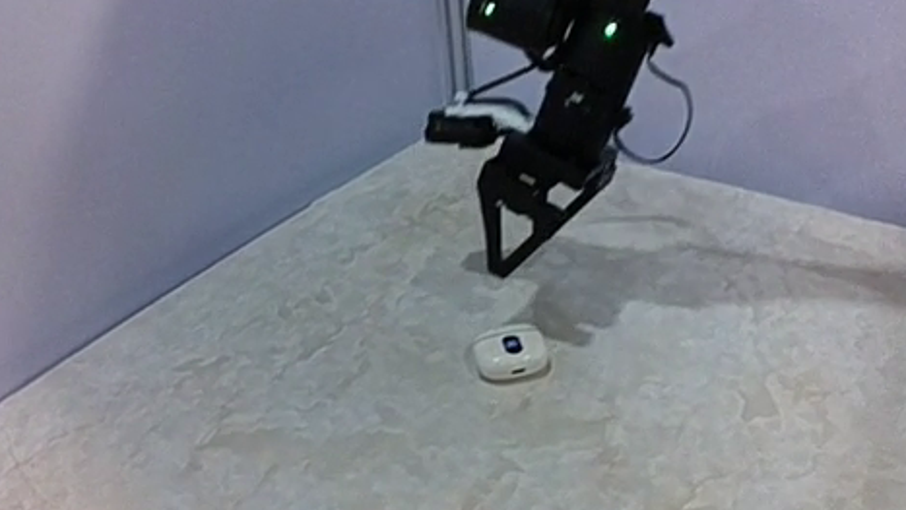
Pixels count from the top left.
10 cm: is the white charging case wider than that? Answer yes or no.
No.
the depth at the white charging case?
Around 46.2 cm.
